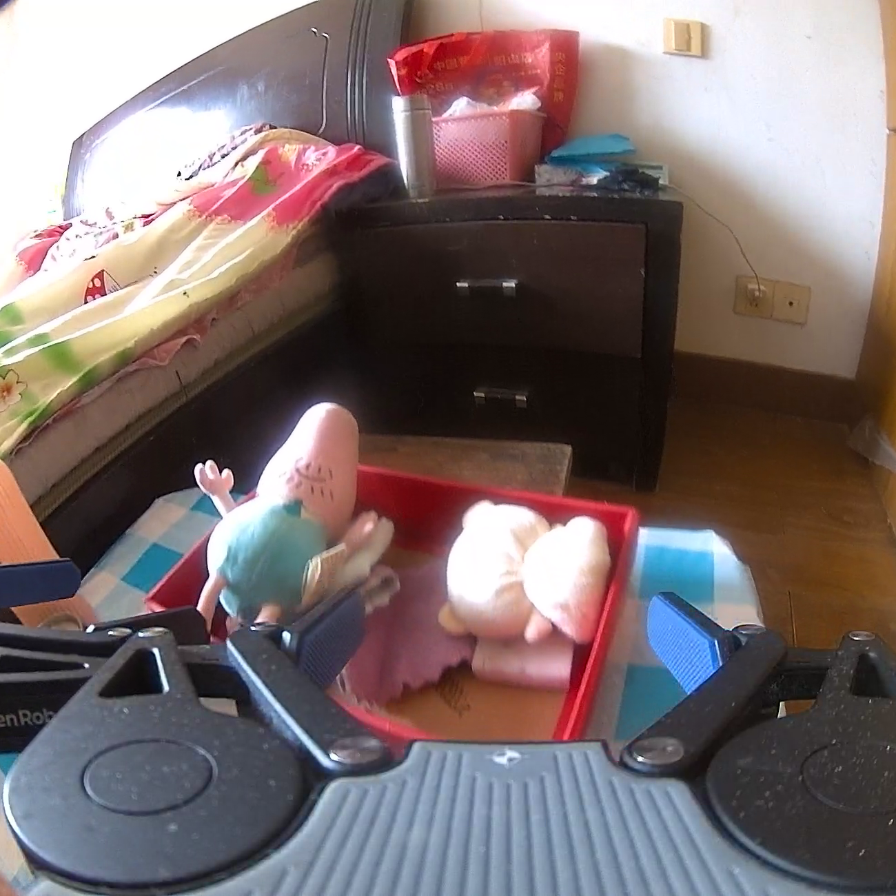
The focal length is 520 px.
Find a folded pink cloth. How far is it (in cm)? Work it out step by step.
Position in the image: (523, 666)
Endpoints: (473, 652), (572, 661)
Size in the image = √((572 − 473)² + (661 − 652)²) = 99 px
True size ≈ 5.9 cm
Distance from the camera = focal length × true size / size in the image = 520 × 5.9 / 99 = 31.0 cm
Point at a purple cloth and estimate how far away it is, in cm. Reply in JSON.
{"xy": [406, 642], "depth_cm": 30.1}
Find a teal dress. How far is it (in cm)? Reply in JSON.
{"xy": [275, 545], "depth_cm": 26.9}
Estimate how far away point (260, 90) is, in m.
0.851
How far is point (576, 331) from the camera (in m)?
0.717
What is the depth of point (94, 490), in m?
0.418
